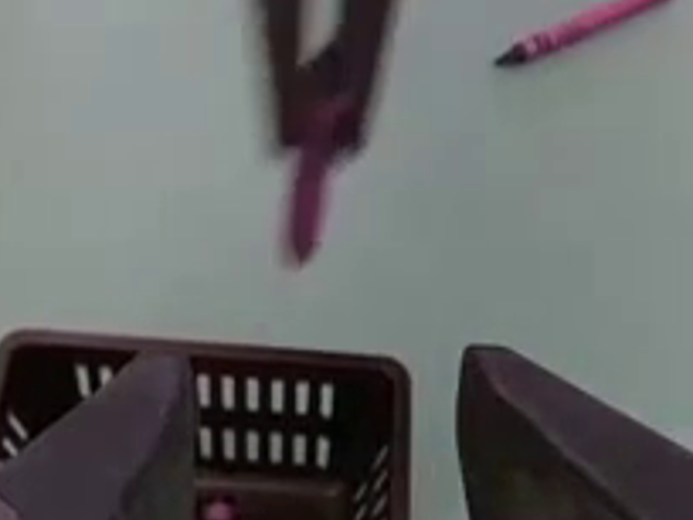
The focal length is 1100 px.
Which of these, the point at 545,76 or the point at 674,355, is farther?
the point at 545,76

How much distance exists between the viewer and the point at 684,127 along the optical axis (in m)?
0.460

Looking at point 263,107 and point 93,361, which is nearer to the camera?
point 93,361

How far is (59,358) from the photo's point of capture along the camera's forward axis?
30.4 centimetres

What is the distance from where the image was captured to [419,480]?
0.356 metres

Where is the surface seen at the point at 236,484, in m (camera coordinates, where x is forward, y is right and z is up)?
(0.334, -0.034, -0.067)

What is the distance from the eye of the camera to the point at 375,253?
41.0cm

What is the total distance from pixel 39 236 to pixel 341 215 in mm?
114

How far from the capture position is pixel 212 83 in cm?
45.9

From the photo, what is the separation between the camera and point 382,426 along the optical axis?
311 mm

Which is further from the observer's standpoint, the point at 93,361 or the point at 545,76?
the point at 545,76

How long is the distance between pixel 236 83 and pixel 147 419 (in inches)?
15.10

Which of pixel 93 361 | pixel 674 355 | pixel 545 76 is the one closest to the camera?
pixel 93 361

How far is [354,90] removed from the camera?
0.217m

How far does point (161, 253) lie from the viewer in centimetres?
40.4

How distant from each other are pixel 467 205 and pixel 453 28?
0.319 feet

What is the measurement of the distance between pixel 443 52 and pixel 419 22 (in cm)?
2.1

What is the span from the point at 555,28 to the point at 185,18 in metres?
0.159

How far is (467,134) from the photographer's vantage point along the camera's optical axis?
449 millimetres

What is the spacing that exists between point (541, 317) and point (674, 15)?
0.595 feet

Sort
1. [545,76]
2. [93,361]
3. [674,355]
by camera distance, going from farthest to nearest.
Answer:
[545,76] → [674,355] → [93,361]

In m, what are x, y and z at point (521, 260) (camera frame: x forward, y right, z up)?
(0.413, 0.063, 0.000)

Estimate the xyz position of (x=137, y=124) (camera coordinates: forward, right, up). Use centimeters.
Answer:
(44.2, -8.6, 5.6)
